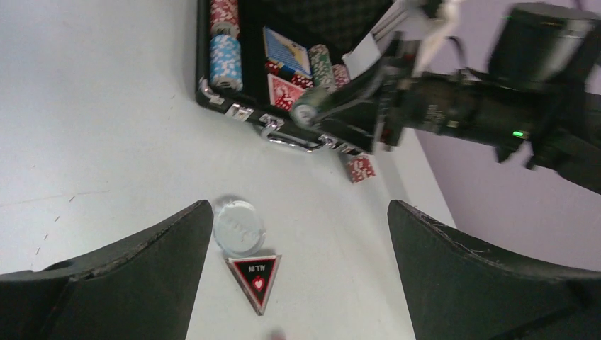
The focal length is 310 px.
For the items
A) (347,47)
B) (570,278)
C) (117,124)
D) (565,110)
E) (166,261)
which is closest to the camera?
(570,278)

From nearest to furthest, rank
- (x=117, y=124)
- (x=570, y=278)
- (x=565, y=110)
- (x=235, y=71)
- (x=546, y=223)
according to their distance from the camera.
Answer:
(x=570, y=278)
(x=565, y=110)
(x=117, y=124)
(x=235, y=71)
(x=546, y=223)

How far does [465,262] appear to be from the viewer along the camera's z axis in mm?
79

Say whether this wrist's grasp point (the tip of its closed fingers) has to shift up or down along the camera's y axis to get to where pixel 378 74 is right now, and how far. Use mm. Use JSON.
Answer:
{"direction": "up", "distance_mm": 102}

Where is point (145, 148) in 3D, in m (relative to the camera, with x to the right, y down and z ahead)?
(-0.162, -0.023, 0.313)

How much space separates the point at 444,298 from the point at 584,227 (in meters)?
0.770

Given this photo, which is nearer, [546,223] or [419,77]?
[419,77]

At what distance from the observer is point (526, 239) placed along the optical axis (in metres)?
0.701

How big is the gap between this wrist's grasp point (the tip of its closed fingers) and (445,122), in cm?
19.9

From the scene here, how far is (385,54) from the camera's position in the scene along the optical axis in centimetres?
30.1

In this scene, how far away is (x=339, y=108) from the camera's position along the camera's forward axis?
0.314m

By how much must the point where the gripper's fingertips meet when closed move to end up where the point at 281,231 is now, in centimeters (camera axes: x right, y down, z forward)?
(-2.5, 5.9, 23.8)

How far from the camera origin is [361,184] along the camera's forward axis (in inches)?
21.44

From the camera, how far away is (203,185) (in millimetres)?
339

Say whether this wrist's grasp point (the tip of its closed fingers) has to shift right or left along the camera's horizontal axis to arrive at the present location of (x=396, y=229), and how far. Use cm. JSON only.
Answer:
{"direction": "right", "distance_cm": 4.4}

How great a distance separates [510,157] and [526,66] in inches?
3.56

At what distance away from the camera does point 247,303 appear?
320 millimetres

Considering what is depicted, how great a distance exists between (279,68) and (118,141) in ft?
0.885

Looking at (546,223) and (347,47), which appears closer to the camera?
(347,47)

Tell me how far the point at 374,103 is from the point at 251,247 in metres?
0.205

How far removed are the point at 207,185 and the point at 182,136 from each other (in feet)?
0.209

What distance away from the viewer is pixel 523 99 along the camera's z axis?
26.3 centimetres

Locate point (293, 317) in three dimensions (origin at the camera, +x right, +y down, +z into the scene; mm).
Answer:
(-11, 170, 350)

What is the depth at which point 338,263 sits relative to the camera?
430 millimetres

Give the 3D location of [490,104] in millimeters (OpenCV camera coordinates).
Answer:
(166, -59, 267)

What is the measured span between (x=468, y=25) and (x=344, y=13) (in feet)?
1.304

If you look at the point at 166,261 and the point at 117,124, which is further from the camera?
the point at 117,124
